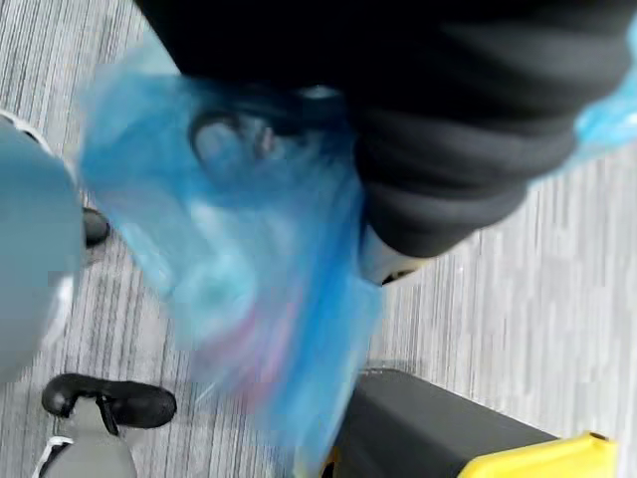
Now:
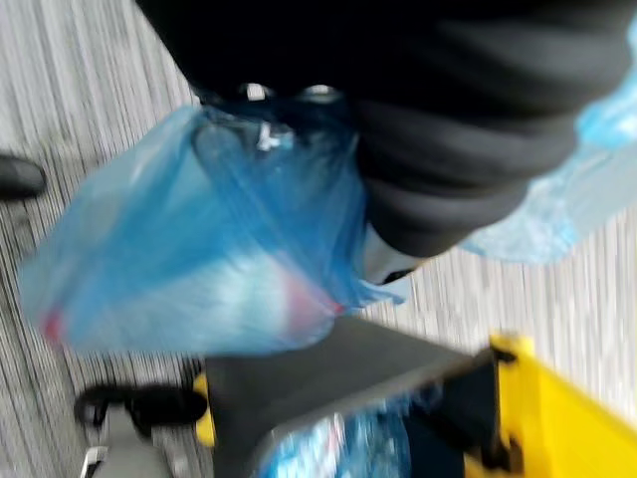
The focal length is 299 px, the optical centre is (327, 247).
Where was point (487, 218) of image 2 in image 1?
on the gripper
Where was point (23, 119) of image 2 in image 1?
hidden
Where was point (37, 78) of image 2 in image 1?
hidden
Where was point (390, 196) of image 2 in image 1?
on the gripper
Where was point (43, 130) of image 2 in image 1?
hidden
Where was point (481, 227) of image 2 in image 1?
on the gripper
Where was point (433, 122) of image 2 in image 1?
on the gripper
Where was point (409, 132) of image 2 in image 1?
on the gripper
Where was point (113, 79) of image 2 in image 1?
hidden
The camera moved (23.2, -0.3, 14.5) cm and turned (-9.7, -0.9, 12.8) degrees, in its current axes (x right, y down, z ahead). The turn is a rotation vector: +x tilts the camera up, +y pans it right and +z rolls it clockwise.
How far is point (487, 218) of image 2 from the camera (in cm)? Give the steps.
Same point in image 1: it moves with the camera, so can't triangulate
Estimated depth: about 6.2 cm
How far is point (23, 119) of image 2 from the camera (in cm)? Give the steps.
Same point in image 1: hidden, so can't triangulate
Estimated depth: about 45.4 cm
